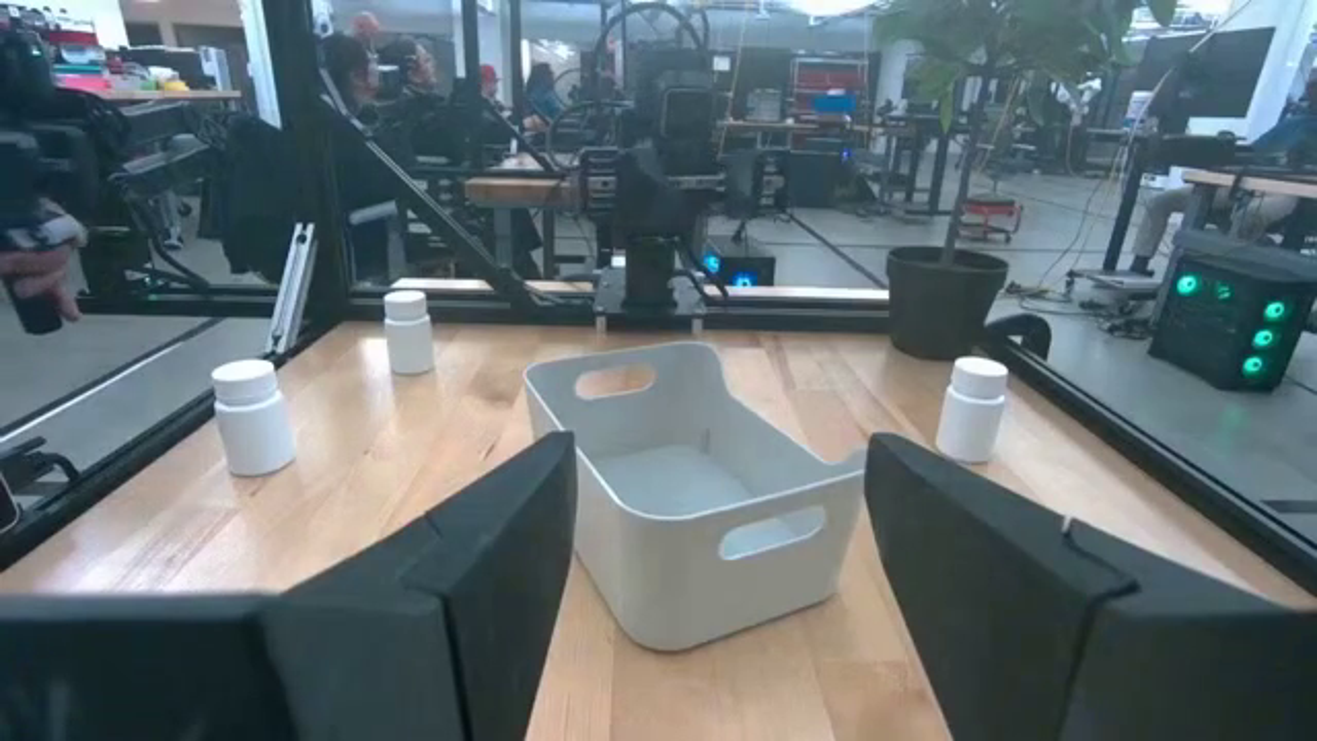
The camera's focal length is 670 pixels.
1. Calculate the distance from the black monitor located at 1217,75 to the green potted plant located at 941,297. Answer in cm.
Around 408.2cm, point to point.
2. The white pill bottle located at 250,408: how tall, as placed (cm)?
It stands 7.0cm high.
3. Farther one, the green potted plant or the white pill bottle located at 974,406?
The green potted plant is more distant.
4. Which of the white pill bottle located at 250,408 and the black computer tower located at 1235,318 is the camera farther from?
I think the black computer tower.
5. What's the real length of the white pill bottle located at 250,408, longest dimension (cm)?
It's 7.7cm long.
